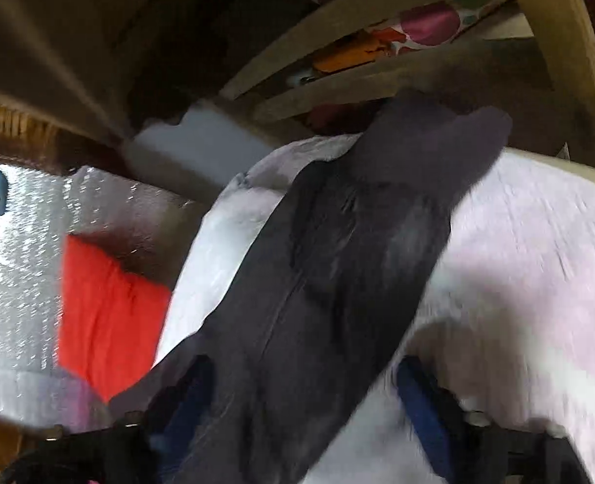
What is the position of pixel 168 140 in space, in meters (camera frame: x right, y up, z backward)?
(-0.317, 0.260, -0.666)

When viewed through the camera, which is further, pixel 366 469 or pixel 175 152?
pixel 175 152

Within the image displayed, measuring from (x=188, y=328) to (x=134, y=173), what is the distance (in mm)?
501

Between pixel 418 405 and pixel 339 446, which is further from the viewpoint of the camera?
pixel 339 446

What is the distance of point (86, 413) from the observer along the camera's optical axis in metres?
0.699

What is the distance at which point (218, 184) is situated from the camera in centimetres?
76.4

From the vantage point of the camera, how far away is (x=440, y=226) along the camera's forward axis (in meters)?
0.109

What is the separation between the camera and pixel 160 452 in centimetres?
5.6

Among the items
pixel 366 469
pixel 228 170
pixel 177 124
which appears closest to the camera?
pixel 366 469

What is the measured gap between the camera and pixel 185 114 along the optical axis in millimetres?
655

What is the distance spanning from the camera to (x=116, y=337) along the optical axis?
0.540 metres

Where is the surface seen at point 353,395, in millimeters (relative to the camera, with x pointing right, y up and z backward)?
(22, -60, -106)

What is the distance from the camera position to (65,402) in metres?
0.652

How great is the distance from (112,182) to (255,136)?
37.9 centimetres

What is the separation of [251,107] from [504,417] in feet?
2.437

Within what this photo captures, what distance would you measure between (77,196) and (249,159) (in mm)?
460

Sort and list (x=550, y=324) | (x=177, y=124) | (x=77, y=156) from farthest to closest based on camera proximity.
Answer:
(x=177, y=124)
(x=77, y=156)
(x=550, y=324)

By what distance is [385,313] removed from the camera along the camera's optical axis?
0.110 meters

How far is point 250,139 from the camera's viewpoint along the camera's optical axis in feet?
2.515

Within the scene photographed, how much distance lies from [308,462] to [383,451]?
0.036 metres

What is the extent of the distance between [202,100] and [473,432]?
2.433ft

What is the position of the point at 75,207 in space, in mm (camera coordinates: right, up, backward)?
(-530, 100, -567)

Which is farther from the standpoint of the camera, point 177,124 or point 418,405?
point 177,124
